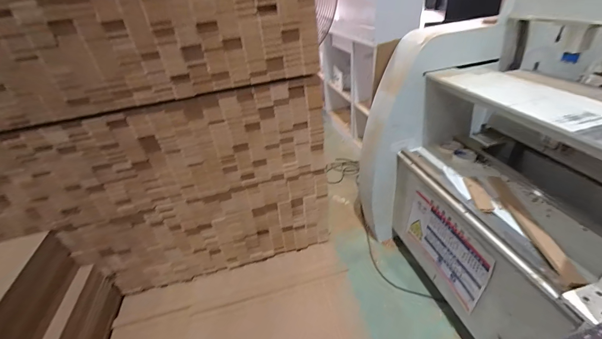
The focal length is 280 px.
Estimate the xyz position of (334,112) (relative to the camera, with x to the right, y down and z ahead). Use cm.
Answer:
(31.6, -53.3, 260.7)

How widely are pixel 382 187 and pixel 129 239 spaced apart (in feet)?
3.24

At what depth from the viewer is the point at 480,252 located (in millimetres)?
844

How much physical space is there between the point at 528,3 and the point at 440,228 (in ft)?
2.69

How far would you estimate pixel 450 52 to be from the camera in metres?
1.00

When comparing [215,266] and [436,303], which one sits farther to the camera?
[436,303]

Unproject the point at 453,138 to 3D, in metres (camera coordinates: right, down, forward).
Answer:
(0.652, -0.132, 1.192)

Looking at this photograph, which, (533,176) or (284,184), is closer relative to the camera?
(284,184)

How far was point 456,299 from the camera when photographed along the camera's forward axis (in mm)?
1008

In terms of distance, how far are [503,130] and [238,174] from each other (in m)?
1.06

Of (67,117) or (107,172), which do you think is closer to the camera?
(67,117)

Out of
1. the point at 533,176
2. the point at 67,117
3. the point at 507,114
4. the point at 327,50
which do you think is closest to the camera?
the point at 67,117

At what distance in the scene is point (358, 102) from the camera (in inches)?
79.56

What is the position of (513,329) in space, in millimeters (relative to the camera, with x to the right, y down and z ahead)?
(613, 459, 802)

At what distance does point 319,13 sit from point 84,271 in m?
1.58

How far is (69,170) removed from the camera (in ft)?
2.08

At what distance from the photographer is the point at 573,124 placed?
622 mm

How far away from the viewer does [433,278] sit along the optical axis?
1136 mm

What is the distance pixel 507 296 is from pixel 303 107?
78.6 centimetres

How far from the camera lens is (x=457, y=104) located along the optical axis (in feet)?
3.71

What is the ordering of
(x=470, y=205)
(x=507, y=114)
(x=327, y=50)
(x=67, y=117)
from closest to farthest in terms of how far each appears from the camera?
(x=67, y=117) → (x=507, y=114) → (x=470, y=205) → (x=327, y=50)

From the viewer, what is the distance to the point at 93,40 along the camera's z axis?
0.51 meters

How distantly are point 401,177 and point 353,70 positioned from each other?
3.332ft
